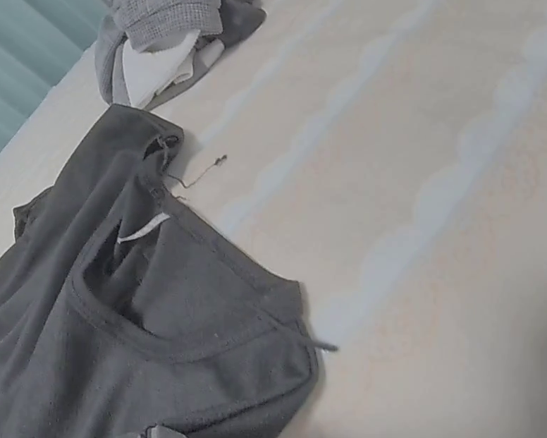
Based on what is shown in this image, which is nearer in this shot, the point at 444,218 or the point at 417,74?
the point at 444,218

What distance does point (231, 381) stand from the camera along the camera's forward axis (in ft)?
0.388

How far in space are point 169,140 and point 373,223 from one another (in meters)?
0.150

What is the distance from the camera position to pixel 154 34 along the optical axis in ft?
0.873

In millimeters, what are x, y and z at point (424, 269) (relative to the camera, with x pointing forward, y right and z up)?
(118, 48, -15)

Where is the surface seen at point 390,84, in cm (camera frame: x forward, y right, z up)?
(17.3, 5.7, 6.1)

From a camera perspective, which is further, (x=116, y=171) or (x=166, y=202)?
(x=116, y=171)

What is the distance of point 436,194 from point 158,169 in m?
0.152

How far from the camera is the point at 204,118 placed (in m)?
0.249

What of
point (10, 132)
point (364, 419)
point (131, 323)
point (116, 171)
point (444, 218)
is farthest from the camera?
point (10, 132)

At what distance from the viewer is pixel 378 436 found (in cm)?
9.4

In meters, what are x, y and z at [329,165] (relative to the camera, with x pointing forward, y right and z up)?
(0.164, 0.025, 0.023)

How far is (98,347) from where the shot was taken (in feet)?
0.468

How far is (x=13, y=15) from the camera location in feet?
3.441

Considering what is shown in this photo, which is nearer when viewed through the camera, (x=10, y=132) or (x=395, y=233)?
(x=395, y=233)

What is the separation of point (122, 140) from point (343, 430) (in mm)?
237

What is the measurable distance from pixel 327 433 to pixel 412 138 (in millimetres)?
110

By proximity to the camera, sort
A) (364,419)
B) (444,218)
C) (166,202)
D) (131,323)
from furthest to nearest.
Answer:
(166,202)
(131,323)
(444,218)
(364,419)

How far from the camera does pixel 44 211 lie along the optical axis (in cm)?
26.0

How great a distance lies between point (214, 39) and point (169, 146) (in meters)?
0.120

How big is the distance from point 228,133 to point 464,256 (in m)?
0.150

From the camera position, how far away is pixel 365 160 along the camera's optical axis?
0.156 m

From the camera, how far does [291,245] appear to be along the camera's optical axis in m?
0.149
